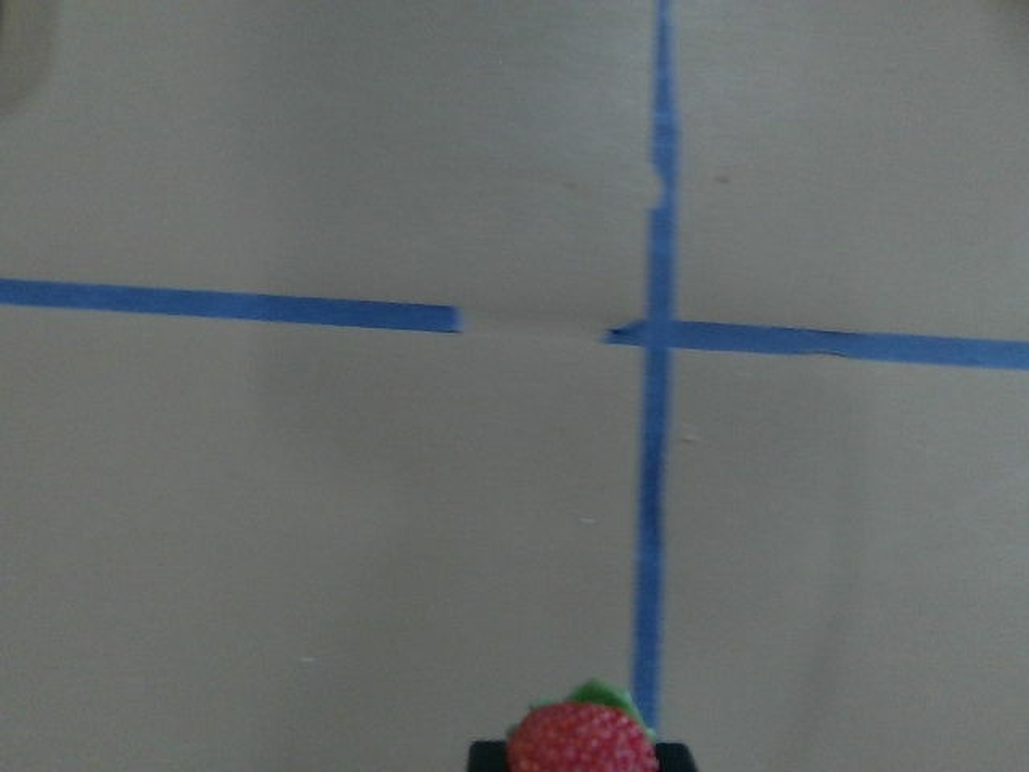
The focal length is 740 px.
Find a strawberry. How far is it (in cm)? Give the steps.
Position in the image: (587, 732)
Opposite edges: (518, 726), (643, 726)
Span in pixels = 643 - 518 = 125 px
Real span ≈ 2.4 cm
Depth = focal length · real span / span in pixels = 740 · 2.4 / 125 = 14.2 cm
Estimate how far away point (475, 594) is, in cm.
26.5
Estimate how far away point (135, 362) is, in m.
0.28
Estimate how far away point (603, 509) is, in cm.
26.4
